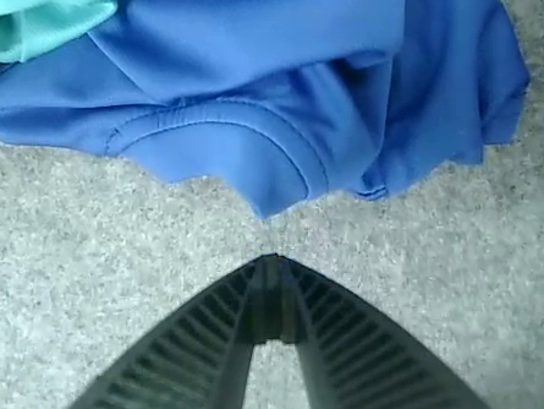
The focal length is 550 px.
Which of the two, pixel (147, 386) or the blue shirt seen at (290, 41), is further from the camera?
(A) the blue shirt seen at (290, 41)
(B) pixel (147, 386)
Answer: A
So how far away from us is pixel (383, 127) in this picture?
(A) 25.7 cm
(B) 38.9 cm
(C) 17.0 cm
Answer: C
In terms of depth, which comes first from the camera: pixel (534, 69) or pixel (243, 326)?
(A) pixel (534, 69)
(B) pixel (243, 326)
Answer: B
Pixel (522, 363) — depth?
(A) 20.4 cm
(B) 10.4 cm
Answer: A
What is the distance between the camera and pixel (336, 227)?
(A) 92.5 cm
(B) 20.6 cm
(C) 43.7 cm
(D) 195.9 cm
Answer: B
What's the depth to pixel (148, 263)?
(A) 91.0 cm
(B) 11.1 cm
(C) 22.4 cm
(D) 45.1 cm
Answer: C
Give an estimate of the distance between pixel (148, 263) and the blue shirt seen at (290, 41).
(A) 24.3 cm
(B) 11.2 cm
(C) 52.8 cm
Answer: B
